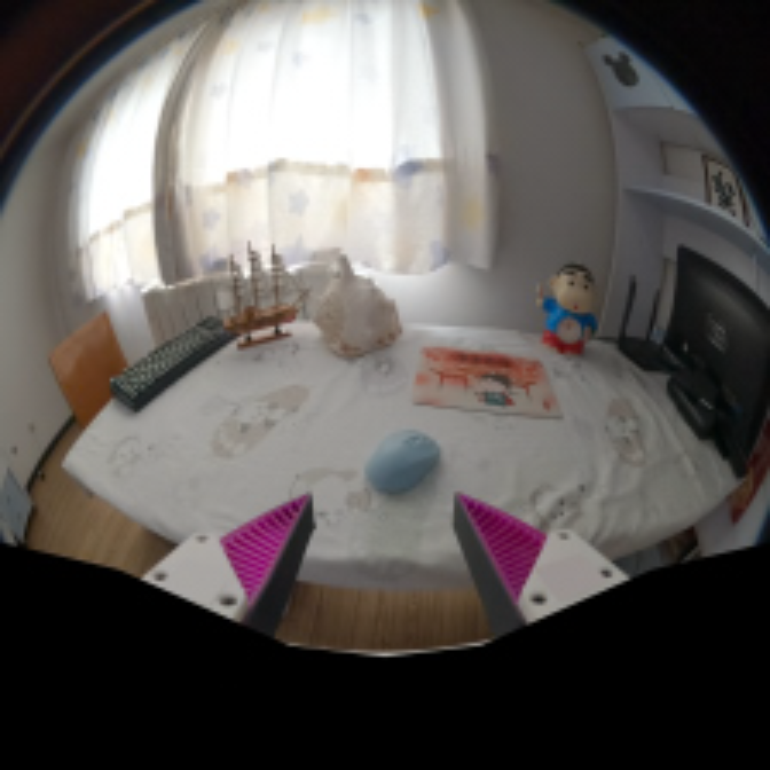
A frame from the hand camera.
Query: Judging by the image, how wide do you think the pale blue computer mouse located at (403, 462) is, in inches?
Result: I'd say 2.4 inches.
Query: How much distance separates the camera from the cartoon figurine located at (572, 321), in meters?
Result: The camera is 0.579 meters from the cartoon figurine located at (572, 321).
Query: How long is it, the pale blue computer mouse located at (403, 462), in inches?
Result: That's around 3.4 inches.
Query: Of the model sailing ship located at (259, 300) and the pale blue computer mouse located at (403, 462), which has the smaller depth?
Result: The closer one is the pale blue computer mouse.
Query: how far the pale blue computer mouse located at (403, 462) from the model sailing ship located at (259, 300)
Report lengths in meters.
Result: My estimate is 0.485 meters.
